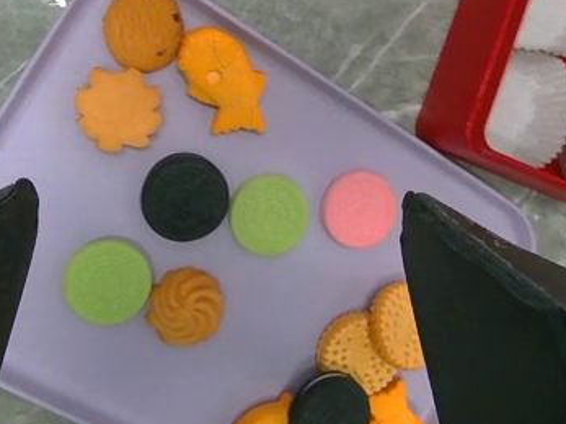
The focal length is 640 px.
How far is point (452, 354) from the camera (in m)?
0.113
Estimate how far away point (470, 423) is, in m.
0.104
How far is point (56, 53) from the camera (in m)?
0.322
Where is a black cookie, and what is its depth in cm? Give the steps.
Pixel: (188, 196)
Edges: (152, 166), (215, 229)
Apparent size = sqrt((215 - 152)**2 + (229 - 166)**2) = 89 px
True size ~ 4.6 cm
Distance = focal length * true size / apparent size = 640 * 4.6 / 89 = 33.1 cm
